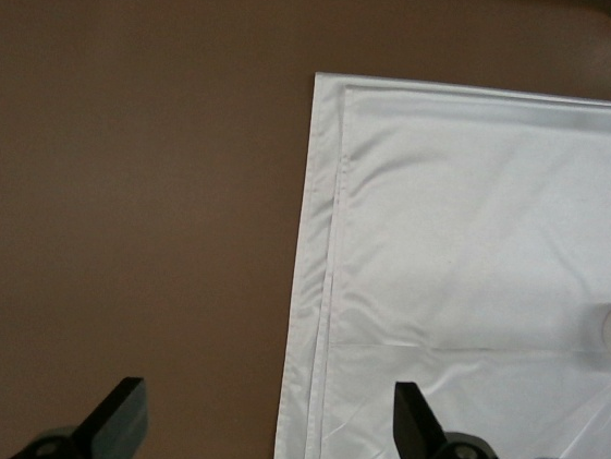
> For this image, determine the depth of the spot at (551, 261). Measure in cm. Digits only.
59.4
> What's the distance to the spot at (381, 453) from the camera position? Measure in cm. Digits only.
58.7
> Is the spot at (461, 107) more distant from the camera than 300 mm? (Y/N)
Y.
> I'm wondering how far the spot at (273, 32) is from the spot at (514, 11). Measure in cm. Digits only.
33.4
